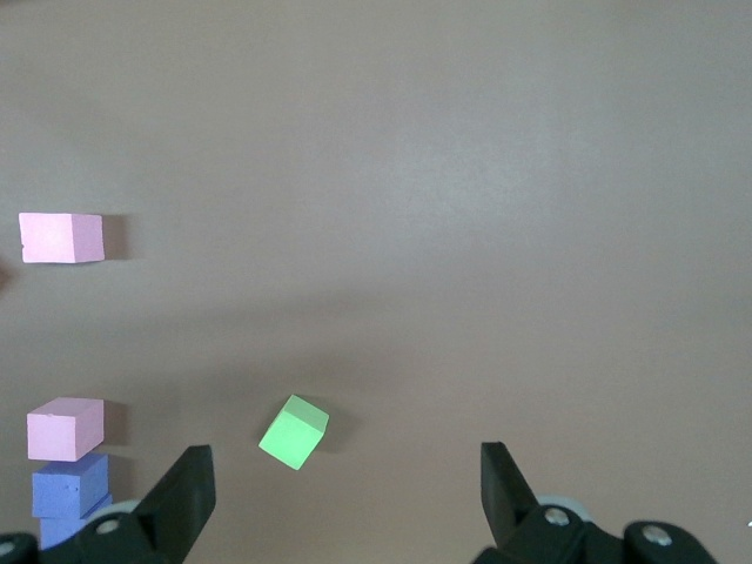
Pushing the green block @ column 294, row 435 over toward the purple block @ column 66, row 488: left or right, camera view?
[A] left
[B] right
Answer:
A
Suppose a detector swapped the horizontal pixel positions of the green block @ column 294, row 435 and the pink block @ column 66, row 428, with x growing rightward. Would the x-value it gives the pink block @ column 66, row 428 be too small or too large?
[A] too small
[B] too large
Answer:
B
If the robot turns its camera a little to the left, does the purple block @ column 66, row 488 move toward the middle of the view?
[A] no
[B] yes
Answer:
B
